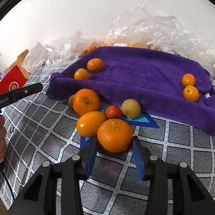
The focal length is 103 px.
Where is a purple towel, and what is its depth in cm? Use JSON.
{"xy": [145, 79], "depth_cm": 20.0}
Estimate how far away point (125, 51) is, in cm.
27.4
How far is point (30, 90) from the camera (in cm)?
13.2
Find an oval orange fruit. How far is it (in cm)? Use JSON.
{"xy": [90, 123], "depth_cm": 12.2}
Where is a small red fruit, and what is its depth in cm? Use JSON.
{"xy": [113, 111], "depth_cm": 13.8}
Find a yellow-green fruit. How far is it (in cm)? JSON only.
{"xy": [130, 108], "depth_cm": 13.6}
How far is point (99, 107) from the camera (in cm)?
16.4
